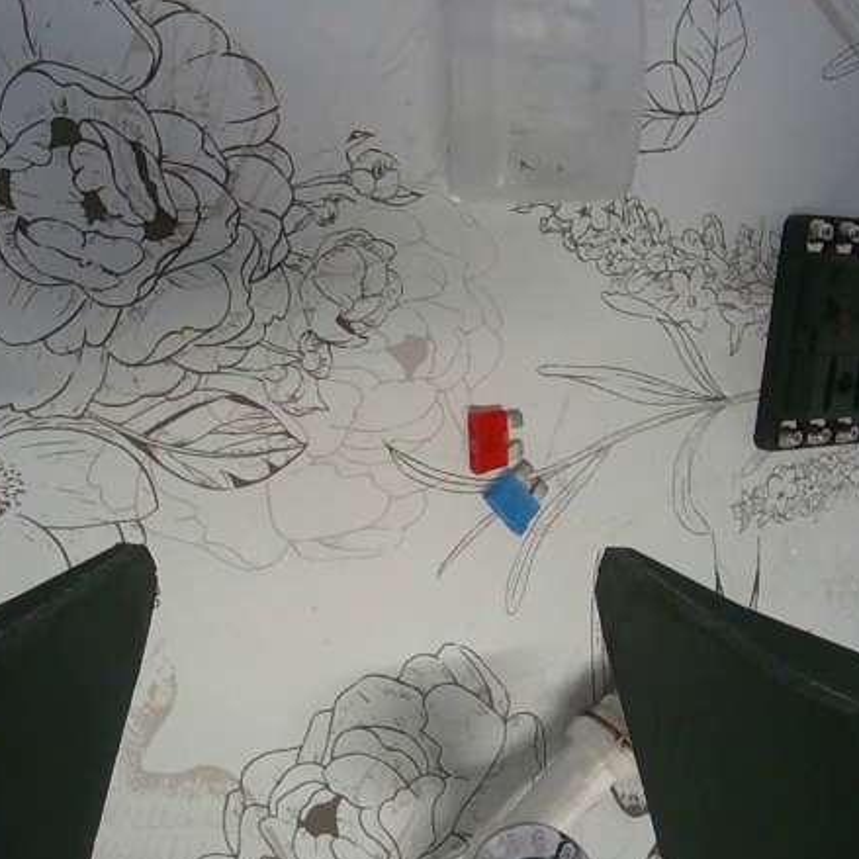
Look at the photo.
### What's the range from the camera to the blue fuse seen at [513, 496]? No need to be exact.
Around 25 centimetres.

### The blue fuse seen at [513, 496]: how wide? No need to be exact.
Around 2 centimetres.

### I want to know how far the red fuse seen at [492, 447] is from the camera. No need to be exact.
Around 24 centimetres.

